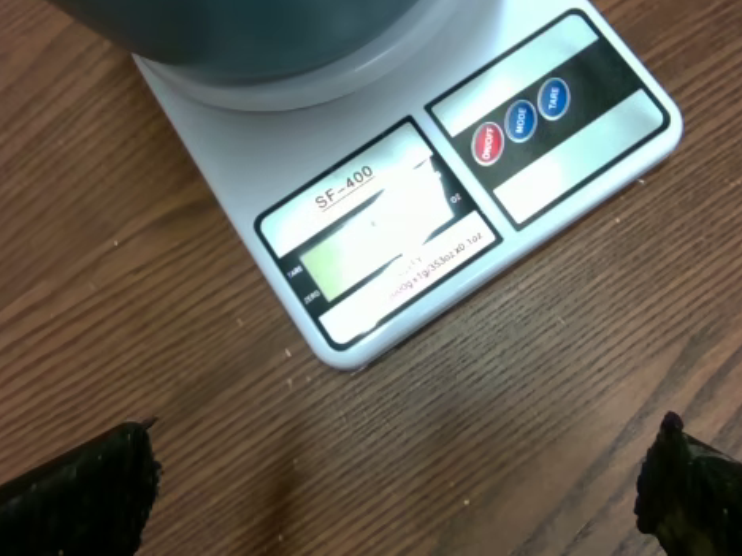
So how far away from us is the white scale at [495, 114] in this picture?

0.181 m.

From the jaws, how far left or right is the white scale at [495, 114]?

Right by 0.031 m.

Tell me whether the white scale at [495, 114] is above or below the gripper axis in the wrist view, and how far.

Up by 0.042 m.

